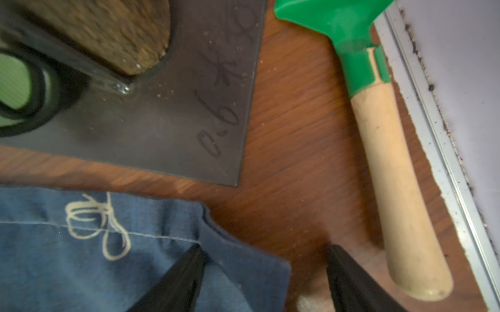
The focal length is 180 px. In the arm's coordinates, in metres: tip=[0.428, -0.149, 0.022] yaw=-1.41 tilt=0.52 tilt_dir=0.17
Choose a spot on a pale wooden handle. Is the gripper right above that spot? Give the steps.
Pale wooden handle: pixel (400, 189)
Going straight down, the gripper lands at: (262, 253)
Offset right in the image ≈ 0.064 m
Offset up in the image ≈ 0.036 m
Image right, in the arm's axes = (cos(yaw), sin(yaw)) = (cos(-1.41), sin(-1.41)) = (0.160, -0.987)
Image up, in the arm's axes = (-sin(yaw), cos(yaw)) = (0.987, 0.160)
Move = offset right × image right + offset up × image up = 0.064 × (0.160, -0.987) + 0.036 × (0.987, 0.160) = (0.046, -0.057) m
Goal = tip + move = (0.428, -0.149) + (0.046, -0.057) = (0.474, -0.206) m
Distance to move = √(0.046² + (-0.057)²) = 0.073 m
Lined up (within 0.02 m)? 0.073 ≥ 0.02, so no
